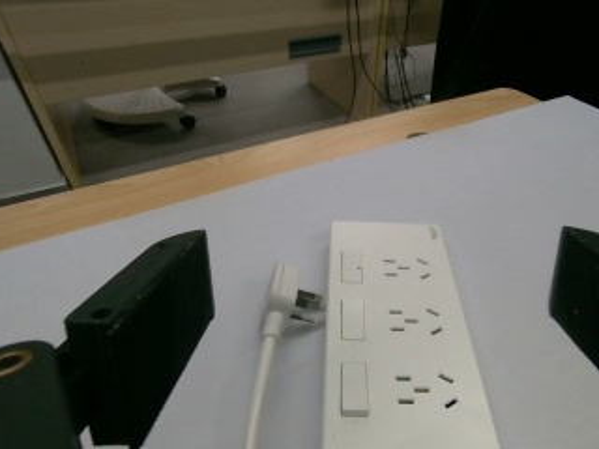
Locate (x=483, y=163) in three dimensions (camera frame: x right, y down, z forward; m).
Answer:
(0.197, -0.065, 0.417)

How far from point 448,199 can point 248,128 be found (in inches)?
59.64

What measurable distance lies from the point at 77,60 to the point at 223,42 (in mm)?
419

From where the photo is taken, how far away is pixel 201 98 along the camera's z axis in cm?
203.7

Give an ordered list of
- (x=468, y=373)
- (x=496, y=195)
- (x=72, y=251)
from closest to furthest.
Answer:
(x=468, y=373) < (x=72, y=251) < (x=496, y=195)

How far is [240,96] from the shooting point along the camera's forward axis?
205.0 centimetres

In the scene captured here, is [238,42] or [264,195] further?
[238,42]

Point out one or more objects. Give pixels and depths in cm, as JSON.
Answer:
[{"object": "plug", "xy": [287, 298], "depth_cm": 24.5}]

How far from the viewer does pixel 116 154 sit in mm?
1639

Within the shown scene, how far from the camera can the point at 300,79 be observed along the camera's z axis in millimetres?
2213

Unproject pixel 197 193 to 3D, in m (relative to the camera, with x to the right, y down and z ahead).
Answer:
(-0.101, -0.031, 0.416)

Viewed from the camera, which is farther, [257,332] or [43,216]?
[43,216]

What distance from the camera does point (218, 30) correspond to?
1296mm

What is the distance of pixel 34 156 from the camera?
1.273 metres

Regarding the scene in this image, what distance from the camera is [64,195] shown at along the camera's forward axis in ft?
1.367

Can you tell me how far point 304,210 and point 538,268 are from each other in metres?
0.198

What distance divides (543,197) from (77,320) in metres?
0.411

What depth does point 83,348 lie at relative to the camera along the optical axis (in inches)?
2.59
